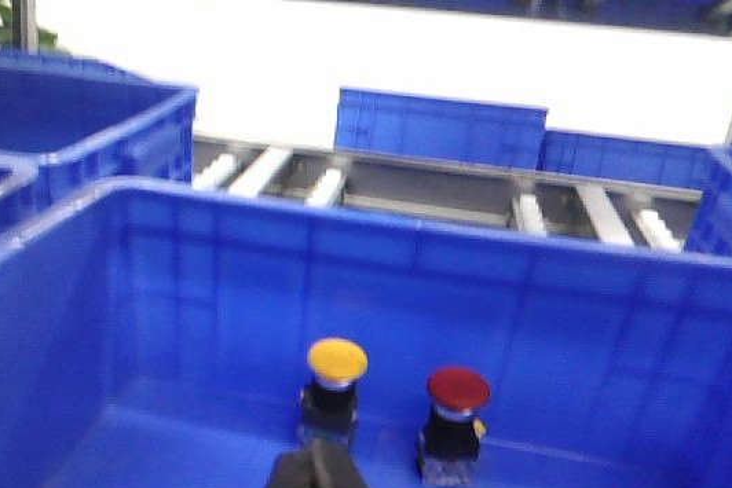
The red button at 458,388 is approximately 0.038 meters in width.
The distance from the camera to the red button at 458,388 is 0.418 meters.
